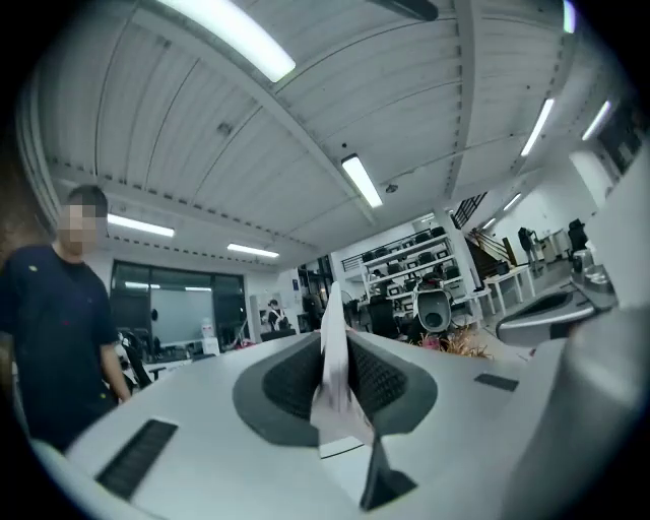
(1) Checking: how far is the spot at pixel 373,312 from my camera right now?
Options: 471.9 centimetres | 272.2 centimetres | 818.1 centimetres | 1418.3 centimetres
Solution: 272.2 centimetres
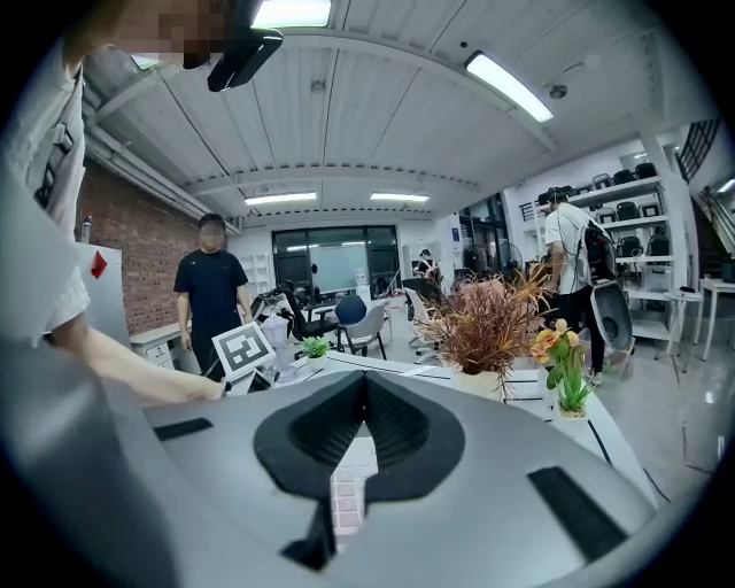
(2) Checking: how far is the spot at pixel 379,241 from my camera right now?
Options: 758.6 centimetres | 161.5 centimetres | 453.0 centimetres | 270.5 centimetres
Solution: 453.0 centimetres
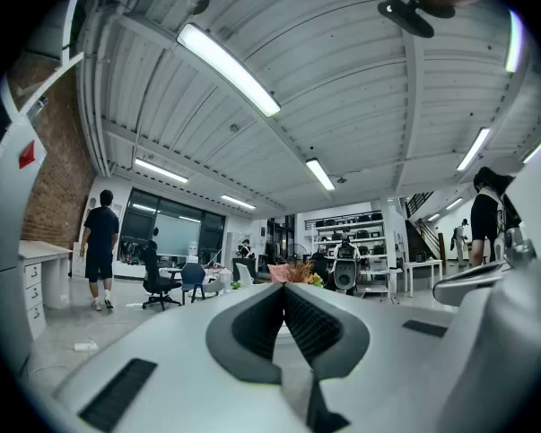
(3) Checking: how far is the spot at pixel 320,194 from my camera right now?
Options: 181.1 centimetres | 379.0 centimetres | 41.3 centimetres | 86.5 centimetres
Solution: 379.0 centimetres
